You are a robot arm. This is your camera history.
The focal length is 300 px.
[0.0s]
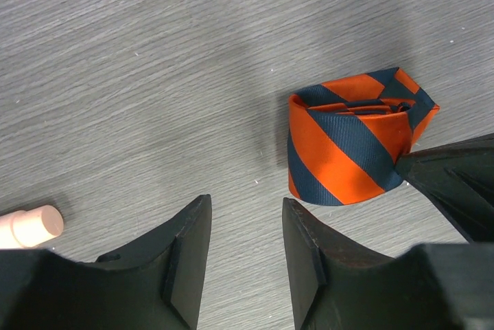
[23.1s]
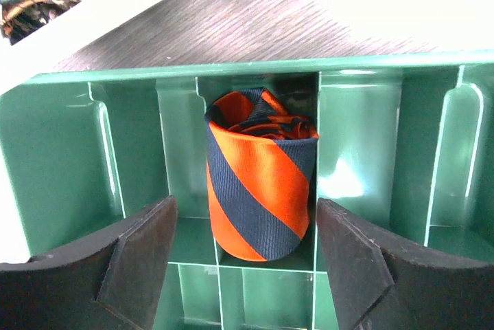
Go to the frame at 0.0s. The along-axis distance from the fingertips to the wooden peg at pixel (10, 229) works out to 0.017 meters.
